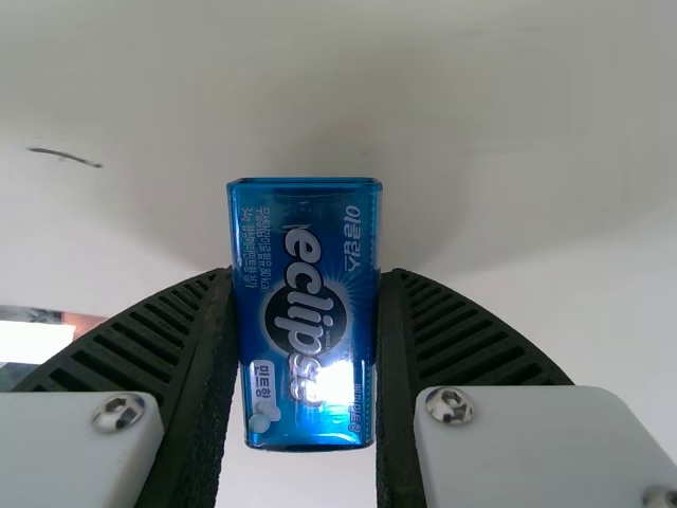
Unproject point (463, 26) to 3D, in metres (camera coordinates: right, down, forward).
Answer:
(0.036, -0.066, 0.121)

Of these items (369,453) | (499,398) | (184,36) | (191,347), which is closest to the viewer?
(499,398)

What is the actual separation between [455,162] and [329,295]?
62 mm

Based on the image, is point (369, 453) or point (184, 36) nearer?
point (184, 36)

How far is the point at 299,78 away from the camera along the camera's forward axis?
0.408ft

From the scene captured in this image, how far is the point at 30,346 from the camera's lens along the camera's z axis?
5.81 inches

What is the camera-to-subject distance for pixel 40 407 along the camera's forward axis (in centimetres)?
6.2

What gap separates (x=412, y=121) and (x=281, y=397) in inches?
3.51

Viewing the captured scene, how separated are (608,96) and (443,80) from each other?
51 mm

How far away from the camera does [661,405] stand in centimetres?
15.6

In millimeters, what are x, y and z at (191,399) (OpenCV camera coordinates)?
(-26, 25, 72)

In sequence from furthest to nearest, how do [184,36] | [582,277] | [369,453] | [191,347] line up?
[369,453], [582,277], [184,36], [191,347]

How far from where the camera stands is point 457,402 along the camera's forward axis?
63 millimetres

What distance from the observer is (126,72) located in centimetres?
12.3

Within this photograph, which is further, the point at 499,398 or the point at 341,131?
the point at 341,131

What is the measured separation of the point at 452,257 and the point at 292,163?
6.1cm

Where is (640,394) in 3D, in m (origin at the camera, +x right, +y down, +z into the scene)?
(0.113, 0.053, 0.155)

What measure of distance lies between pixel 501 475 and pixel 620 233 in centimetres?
11.8

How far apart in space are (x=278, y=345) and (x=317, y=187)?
41 mm

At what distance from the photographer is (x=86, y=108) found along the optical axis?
126 mm

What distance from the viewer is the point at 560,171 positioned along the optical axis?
0.434 feet

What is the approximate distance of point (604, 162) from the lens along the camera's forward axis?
0.432 feet
